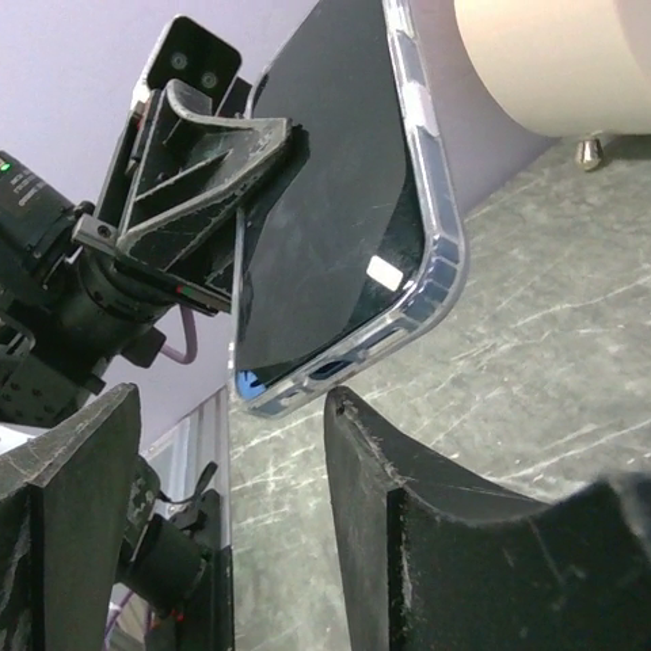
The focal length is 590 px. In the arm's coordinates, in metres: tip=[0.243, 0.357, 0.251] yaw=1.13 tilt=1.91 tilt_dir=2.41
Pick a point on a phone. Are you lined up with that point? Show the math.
Phone: pixel (351, 258)
Where the gripper would land if lowered straight down: (237, 401)
Offset right in the image ≈ 0.045 m
Offset up in the image ≈ -0.003 m
Image right, in the arm's axes = (cos(yaw), sin(yaw)) = (cos(1.13), sin(1.13)) = (0.427, 0.904)
Image up, in the arm's axes = (-sin(yaw), cos(yaw)) = (-0.904, 0.427)
Move = offset right * image right + offset up * image up = 0.045 * (0.427, 0.904) + (-0.003) * (-0.904, 0.427) = (0.022, 0.039) m
Target = tip + move = (0.243, 0.357) + (0.022, 0.039) = (0.265, 0.396) m
Distance to move = sqrt(0.022^2 + 0.039^2) = 0.045 m
Lined up (within 0.02 m)? 0.045 >= 0.02, so no
